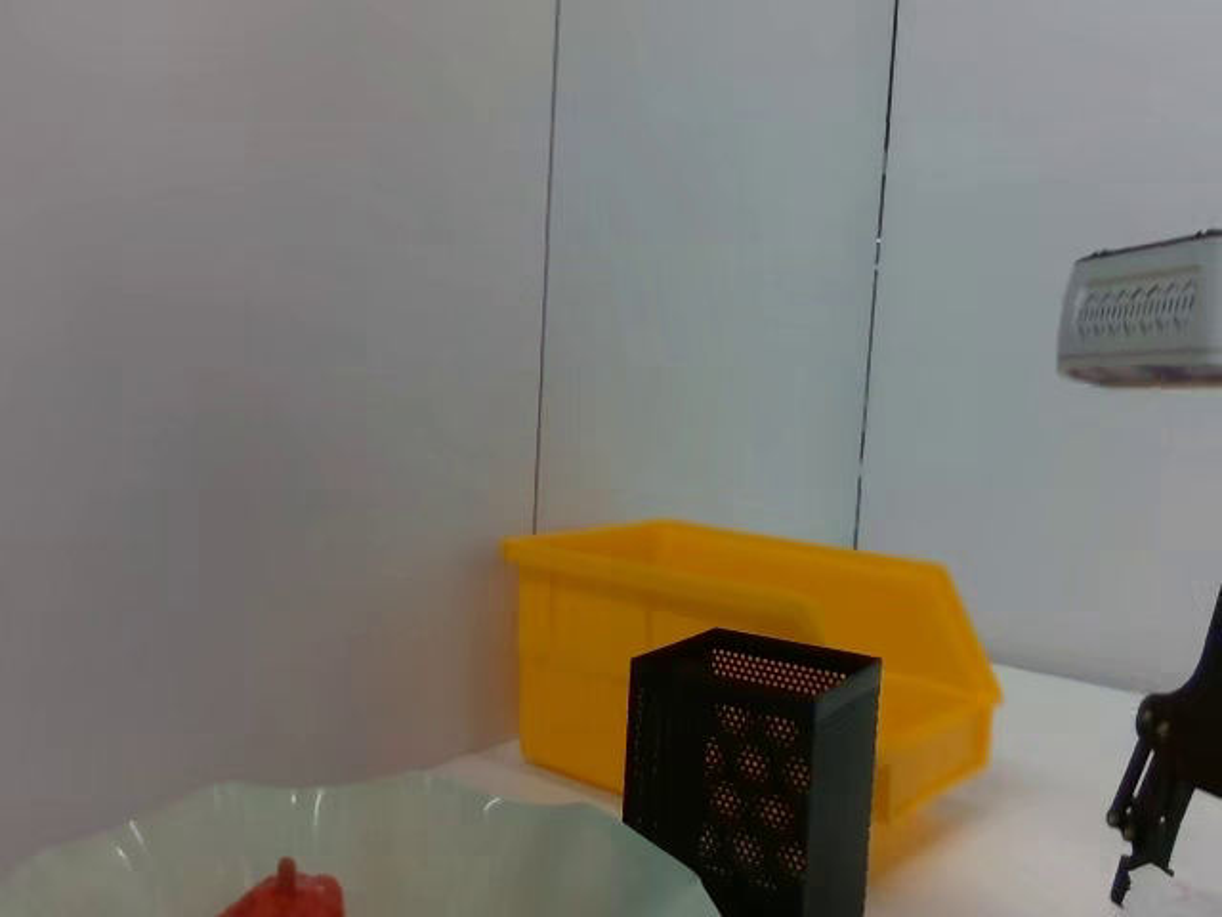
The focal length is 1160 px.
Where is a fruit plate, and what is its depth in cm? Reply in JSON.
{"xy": [417, 845], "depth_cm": 42.7}
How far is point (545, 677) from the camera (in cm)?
60.6
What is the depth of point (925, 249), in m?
0.934
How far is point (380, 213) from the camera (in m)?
0.552
